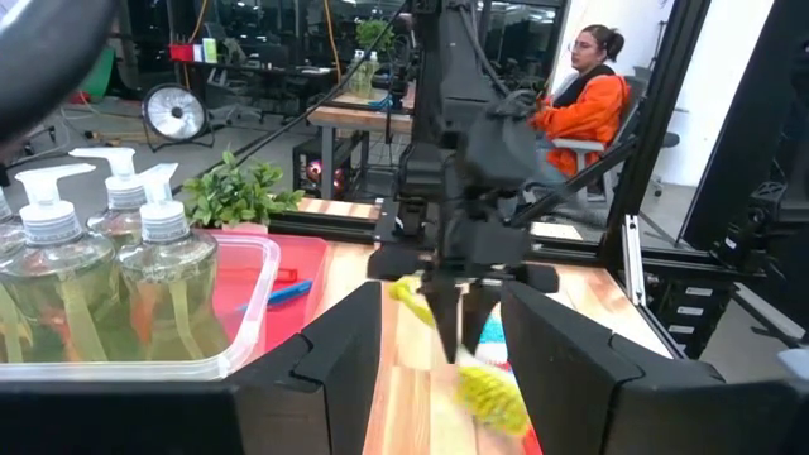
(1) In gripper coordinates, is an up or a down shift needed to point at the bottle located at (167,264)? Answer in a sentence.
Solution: To aim directly at the bottle located at (167,264), the end effector must shift, in its own frame, down.
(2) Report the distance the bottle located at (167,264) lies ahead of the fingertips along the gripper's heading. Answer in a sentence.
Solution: The axial distance from the jaws to the bottle located at (167,264) is 13.1cm.
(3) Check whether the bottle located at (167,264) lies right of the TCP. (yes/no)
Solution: No
